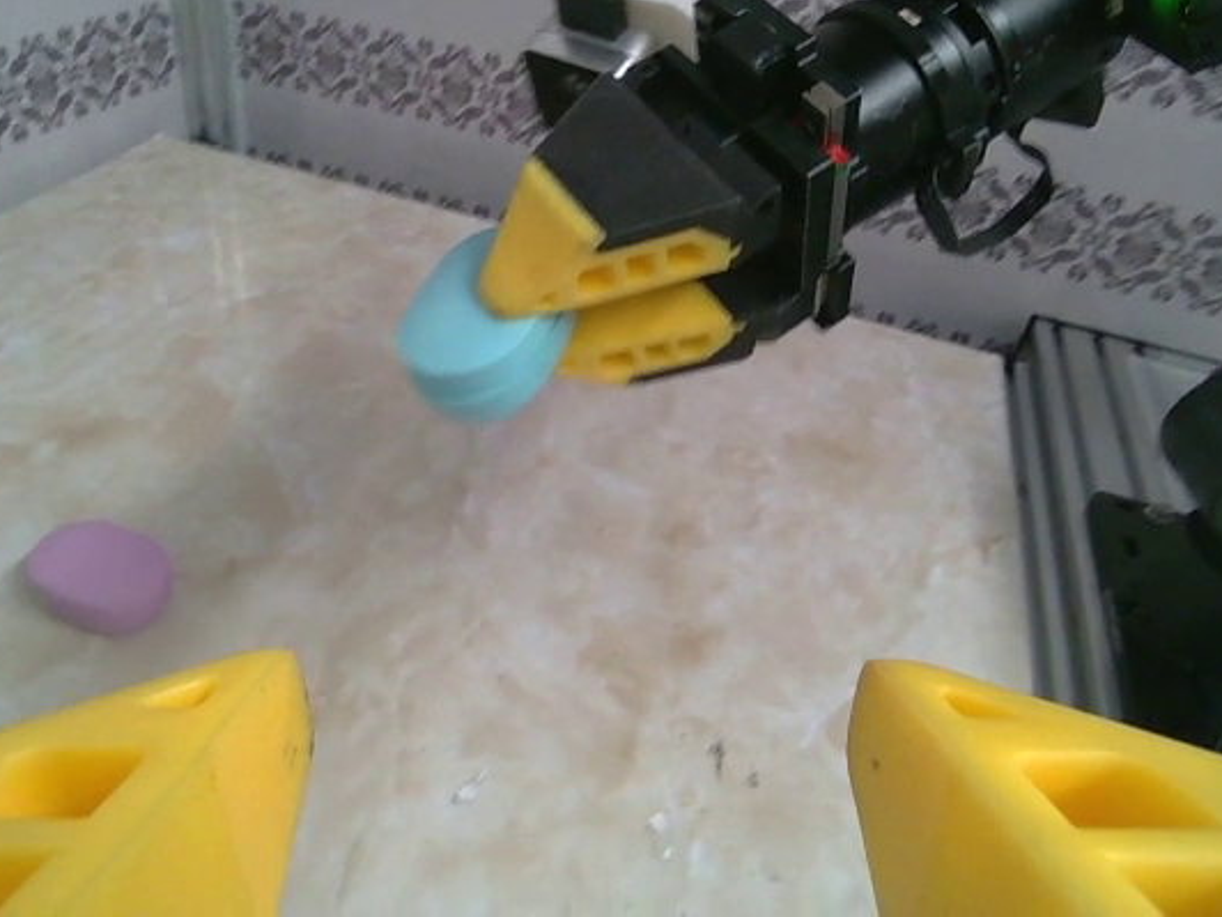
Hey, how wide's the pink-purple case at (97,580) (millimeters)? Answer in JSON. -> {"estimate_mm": 62}
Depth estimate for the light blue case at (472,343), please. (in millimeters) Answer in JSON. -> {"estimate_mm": 235}
